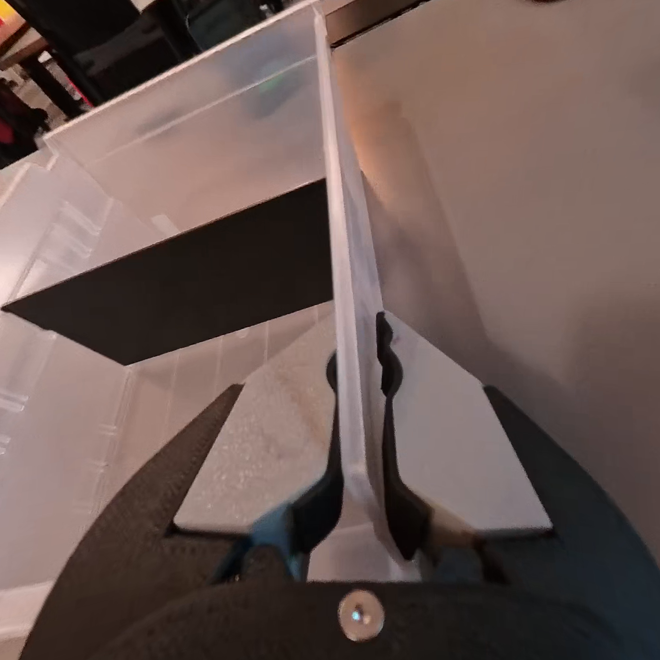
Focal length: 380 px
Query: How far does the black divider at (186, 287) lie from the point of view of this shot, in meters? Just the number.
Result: 0.22
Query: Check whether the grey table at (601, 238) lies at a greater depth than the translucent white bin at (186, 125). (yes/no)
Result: No.
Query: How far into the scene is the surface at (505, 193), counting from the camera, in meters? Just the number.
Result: 0.23
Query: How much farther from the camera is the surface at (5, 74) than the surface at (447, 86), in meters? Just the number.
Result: 1.97
